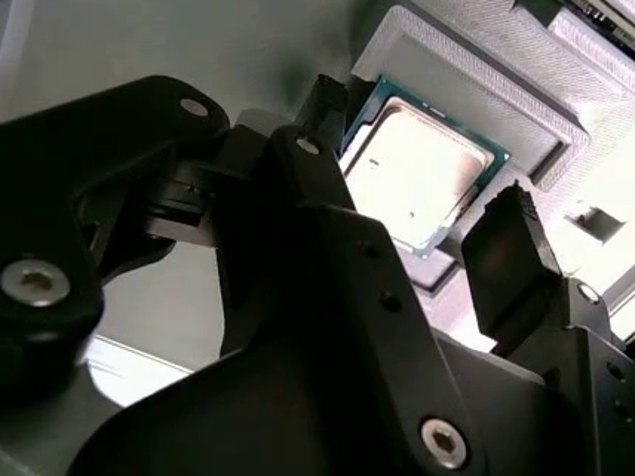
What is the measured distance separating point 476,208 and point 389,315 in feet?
0.275

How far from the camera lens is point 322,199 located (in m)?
0.101

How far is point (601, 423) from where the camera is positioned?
0.082 meters

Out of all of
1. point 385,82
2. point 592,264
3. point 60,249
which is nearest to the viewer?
point 60,249

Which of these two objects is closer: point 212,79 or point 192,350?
point 212,79

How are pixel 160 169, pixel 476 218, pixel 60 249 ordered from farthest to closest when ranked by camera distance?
1. pixel 476 218
2. pixel 160 169
3. pixel 60 249

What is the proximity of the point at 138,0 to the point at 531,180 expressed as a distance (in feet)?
0.335

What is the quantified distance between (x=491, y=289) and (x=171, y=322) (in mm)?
105

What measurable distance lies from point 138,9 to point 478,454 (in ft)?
0.398

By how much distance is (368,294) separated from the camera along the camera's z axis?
0.083m

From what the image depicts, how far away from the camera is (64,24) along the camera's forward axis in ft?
0.469

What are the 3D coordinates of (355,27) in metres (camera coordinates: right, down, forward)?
(0.009, -0.048, 0.138)

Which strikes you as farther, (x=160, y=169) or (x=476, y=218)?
(x=476, y=218)

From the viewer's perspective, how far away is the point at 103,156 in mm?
89

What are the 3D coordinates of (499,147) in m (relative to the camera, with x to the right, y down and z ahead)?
(0.044, -0.022, 0.142)

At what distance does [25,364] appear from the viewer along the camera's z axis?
0.212 ft

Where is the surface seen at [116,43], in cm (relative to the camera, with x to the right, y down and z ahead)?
(-4.6, -4.5, 14.4)

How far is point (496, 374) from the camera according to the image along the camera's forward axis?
0.091 metres

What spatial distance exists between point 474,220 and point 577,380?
73mm

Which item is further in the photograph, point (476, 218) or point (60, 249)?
point (476, 218)

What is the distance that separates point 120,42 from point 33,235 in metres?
0.085

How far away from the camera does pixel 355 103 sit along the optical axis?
146mm

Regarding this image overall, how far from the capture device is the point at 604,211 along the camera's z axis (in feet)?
0.556
